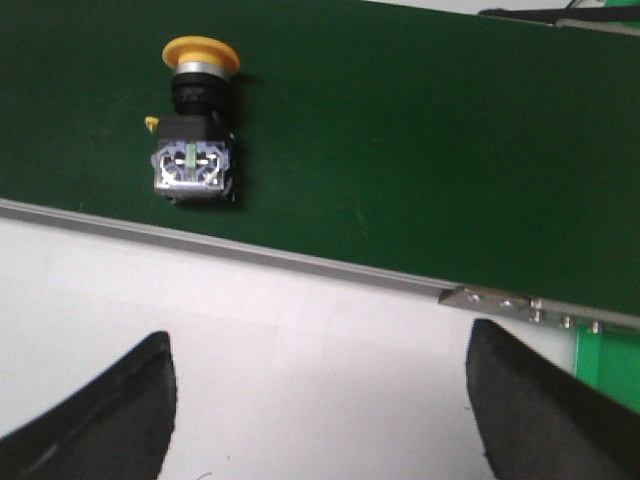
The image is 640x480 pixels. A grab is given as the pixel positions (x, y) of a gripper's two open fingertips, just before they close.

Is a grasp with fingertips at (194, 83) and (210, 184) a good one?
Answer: No

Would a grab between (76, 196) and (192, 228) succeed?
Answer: No

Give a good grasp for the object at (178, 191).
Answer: [[147, 131], [257, 133]]

